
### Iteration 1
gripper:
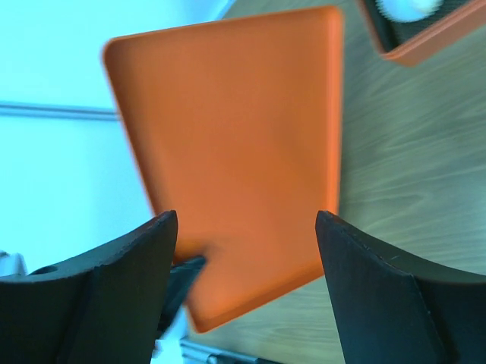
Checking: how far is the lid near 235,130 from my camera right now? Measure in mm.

277 mm

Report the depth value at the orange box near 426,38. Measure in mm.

307 mm

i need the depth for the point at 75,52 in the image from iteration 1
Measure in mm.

695 mm


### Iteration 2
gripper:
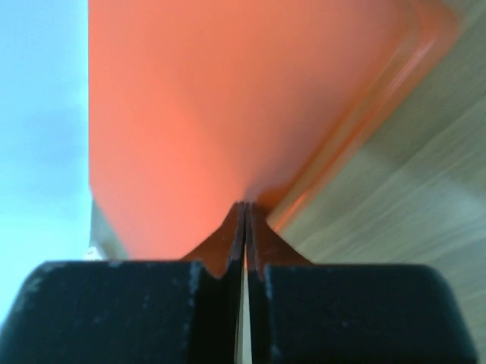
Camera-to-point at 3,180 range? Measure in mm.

436 mm

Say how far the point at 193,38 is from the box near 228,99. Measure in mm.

36 mm

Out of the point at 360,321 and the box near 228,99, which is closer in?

The point at 360,321


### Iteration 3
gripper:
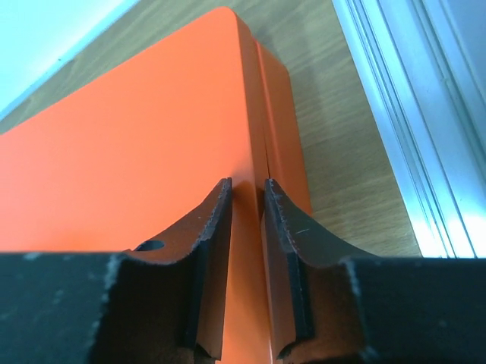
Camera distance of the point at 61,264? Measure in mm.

36 mm

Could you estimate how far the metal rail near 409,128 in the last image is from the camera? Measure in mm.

180 mm


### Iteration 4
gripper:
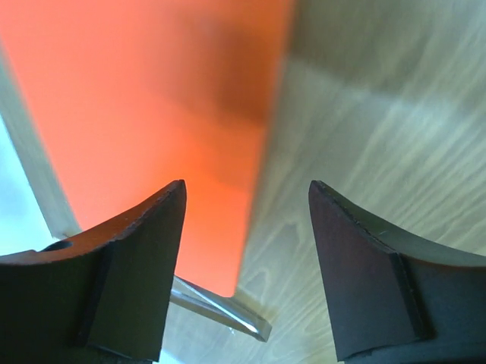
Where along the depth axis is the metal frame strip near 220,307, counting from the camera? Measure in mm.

435 mm

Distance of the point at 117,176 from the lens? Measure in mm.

255 mm

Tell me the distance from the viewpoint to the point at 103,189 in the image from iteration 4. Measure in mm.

271 mm

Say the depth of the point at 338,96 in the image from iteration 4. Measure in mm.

187 mm

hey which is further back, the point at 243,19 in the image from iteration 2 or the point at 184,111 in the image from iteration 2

The point at 184,111 in the image from iteration 2

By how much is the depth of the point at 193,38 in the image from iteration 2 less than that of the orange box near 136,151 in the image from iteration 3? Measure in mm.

46 mm

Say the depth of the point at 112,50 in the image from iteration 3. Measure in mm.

325 mm

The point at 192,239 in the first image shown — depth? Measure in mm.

293 mm

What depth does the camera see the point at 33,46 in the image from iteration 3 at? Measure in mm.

352 mm

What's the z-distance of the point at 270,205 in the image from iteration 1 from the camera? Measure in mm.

320 mm

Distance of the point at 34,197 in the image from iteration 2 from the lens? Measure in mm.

499 mm

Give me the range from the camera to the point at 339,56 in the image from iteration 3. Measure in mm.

203 mm

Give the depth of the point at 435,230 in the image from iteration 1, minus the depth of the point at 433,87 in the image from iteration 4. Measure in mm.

190 mm

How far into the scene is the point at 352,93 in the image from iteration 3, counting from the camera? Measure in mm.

198 mm

